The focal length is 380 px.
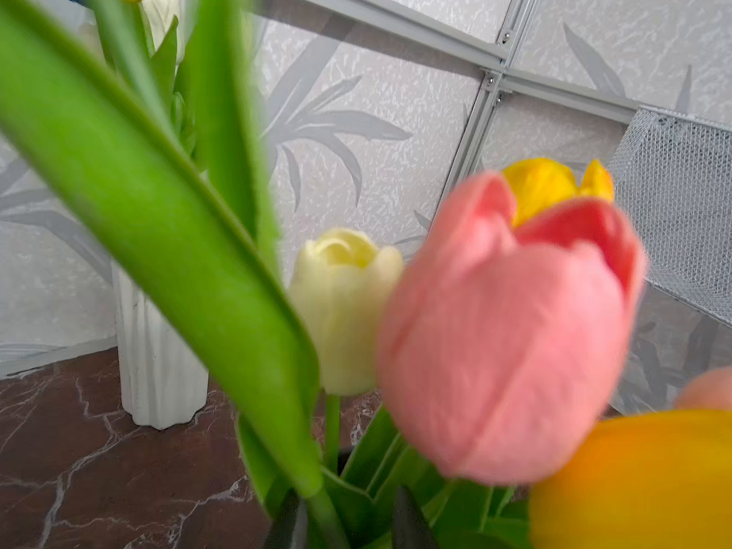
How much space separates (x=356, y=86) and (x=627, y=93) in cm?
40.7

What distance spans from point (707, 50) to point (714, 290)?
0.30 meters

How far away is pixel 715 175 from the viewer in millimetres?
519

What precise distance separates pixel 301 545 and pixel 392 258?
61mm

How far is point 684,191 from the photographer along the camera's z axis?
547 mm

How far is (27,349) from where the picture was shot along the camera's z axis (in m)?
0.41

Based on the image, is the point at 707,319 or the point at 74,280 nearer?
the point at 74,280

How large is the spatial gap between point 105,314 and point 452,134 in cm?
63.4

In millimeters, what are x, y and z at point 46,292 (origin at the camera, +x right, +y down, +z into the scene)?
(-348, 18, 399)

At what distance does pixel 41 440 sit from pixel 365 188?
1.713 ft

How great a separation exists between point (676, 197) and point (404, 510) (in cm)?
65.2

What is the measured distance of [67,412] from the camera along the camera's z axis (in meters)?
0.35

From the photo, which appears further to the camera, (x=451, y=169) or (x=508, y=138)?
(x=451, y=169)

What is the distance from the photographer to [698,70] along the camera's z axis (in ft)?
1.77

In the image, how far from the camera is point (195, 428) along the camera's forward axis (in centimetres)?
37.8

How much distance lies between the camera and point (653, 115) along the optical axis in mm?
525

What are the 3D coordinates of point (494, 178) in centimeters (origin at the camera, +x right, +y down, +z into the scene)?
(2.1, -1.5, 6.4)

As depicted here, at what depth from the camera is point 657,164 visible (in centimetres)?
55.6

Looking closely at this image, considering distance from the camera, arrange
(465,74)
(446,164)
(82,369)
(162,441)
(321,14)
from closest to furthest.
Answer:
(162,441) → (82,369) → (321,14) → (465,74) → (446,164)

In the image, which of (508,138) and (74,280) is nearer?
(74,280)

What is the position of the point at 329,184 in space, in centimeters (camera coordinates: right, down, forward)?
(-5.8, -13.0, 60.4)

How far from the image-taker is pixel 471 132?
2.465 feet

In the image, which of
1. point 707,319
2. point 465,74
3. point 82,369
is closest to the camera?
point 82,369
